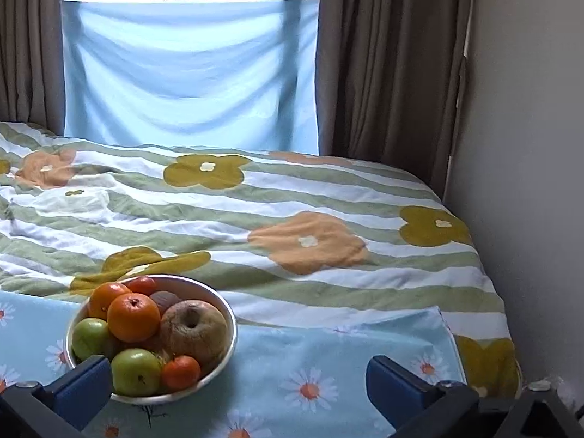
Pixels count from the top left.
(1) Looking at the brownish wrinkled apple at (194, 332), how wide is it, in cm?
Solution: It's about 7 centimetres across.
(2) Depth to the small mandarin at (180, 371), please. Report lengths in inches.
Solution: It's 15 inches away.
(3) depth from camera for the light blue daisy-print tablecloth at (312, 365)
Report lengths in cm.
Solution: Roughly 46 centimetres from the viewpoint.
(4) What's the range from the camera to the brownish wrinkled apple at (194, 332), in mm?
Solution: It's about 416 millimetres away.
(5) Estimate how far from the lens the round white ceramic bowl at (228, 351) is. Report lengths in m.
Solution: Depth: 0.43 metres.
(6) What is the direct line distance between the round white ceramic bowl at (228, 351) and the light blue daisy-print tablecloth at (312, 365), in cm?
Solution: ~10 centimetres
